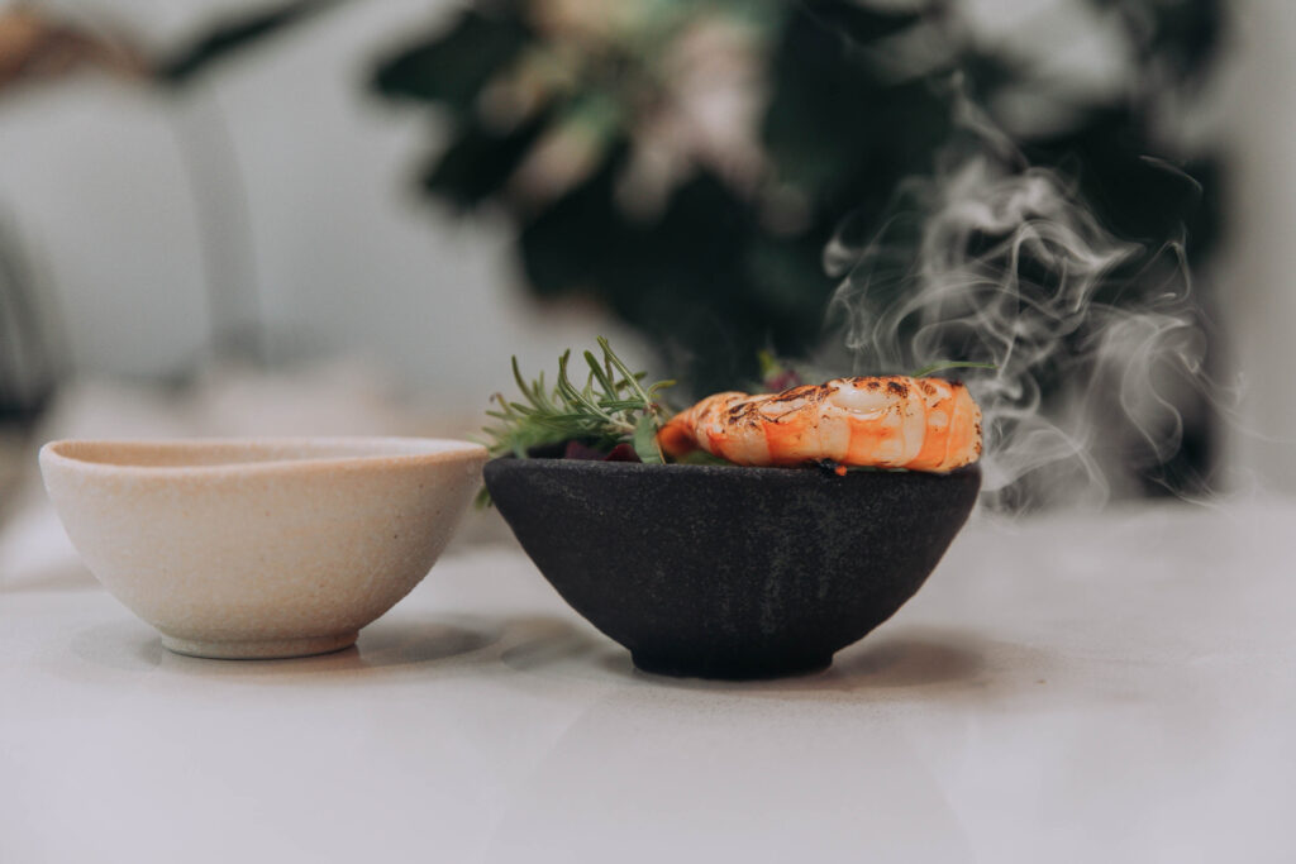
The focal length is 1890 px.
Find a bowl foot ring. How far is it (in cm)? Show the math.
Location: (733, 667)
Endpoints: (637, 667), (830, 664)
Apparent span = √((830 − 637)² + (667 − 664)²) = 193 px
Physical span ≈ 4.4 cm
Distance = focal length × physical span ÷ apparent span = 1890 × 4.4 ÷ 193 = 43.1 cm
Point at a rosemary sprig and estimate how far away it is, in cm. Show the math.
Location: (581, 410)
Endpoints: (487, 415), (660, 402)
Apparent span = √((660 − 487)² + (415 − 402)²) = 173 px
Physical span ≈ 4.0 cm
Distance = focal length × physical span ÷ apparent span = 1890 × 4.0 ÷ 173 = 43.7 cm
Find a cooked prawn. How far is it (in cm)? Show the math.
Location: (835, 425)
Endpoints: (657, 433), (978, 423)
Apparent span = √((978 − 657)² + (433 − 423)²) = 321 px
Physical span ≈ 6.7 cm
Distance = focal length × physical span ÷ apparent span = 1890 × 6.7 ÷ 321 = 39.4 cm
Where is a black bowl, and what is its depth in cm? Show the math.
Location: (730, 555)
Endpoints: (520, 540), (935, 559)
Apparent span = √((935 − 520)² + (559 − 540)²) = 415 px
Physical span ≈ 9.0 cm
Distance = focal length × physical span ÷ apparent span = 1890 × 9.0 ÷ 415 = 41.0 cm
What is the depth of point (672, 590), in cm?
40.7
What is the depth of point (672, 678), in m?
0.429
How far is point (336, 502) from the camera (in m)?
0.432
